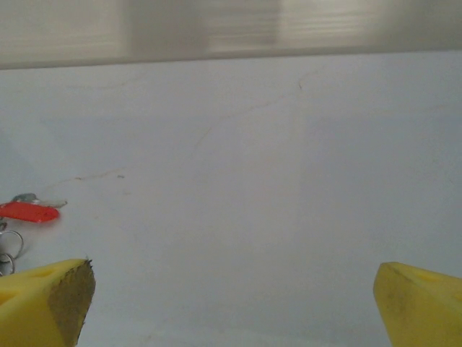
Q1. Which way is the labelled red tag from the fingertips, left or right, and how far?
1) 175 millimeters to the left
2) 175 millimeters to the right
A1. 1)

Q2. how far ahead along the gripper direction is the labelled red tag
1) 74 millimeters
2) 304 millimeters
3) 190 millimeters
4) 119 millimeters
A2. 4)

